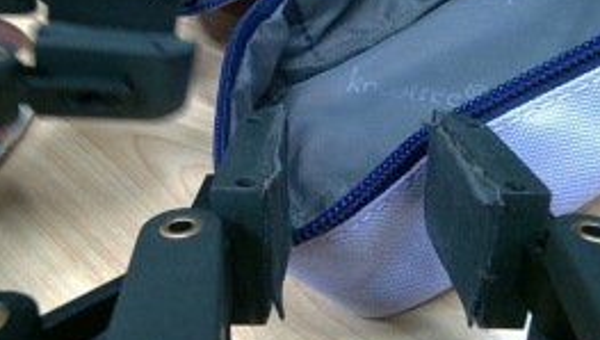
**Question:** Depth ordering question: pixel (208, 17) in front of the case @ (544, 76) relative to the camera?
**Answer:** no

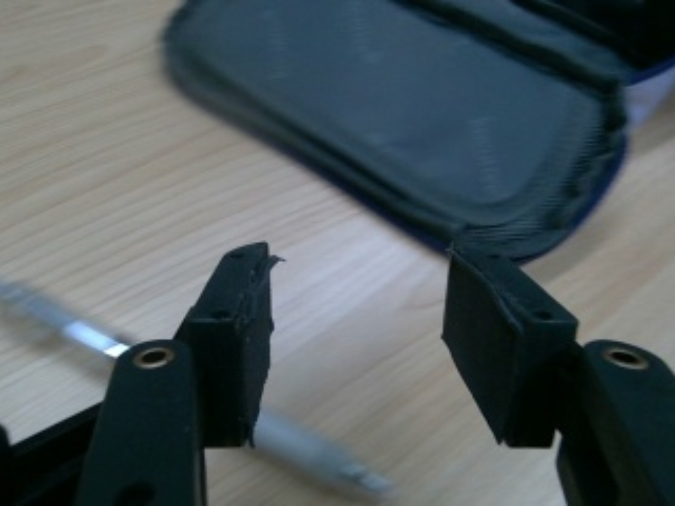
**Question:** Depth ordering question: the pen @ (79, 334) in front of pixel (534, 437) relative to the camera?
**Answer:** no

